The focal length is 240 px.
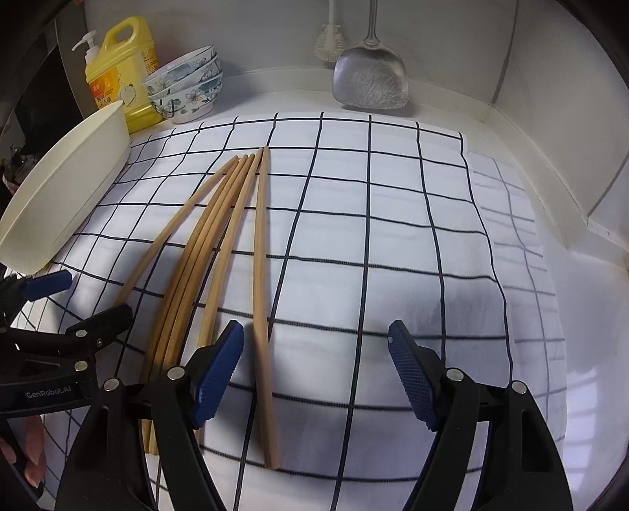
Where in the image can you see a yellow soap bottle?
(118, 75)

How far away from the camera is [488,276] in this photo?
13.0 cm

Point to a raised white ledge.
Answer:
(550, 189)

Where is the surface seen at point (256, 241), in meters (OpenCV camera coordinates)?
(-0.037, -0.017, 0.148)

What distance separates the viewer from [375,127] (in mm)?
195

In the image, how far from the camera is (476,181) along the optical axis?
0.576 feet

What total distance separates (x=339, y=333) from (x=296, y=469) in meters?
0.074

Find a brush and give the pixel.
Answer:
[330,43]

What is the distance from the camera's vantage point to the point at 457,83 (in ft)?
0.808

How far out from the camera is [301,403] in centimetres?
10.3

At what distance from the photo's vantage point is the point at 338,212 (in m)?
0.161

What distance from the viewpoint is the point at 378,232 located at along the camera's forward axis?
0.151 m

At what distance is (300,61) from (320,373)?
393mm

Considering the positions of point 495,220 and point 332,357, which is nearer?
point 332,357

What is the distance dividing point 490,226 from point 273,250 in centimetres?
16.7

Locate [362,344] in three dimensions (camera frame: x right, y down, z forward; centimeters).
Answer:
(2.3, 3.8, 11.7)

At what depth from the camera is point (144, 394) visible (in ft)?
0.200

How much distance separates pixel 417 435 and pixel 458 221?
14.5 centimetres

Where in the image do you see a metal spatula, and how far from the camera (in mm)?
(370, 83), 216 mm

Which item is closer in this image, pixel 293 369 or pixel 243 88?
pixel 293 369

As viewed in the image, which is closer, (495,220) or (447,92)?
(495,220)
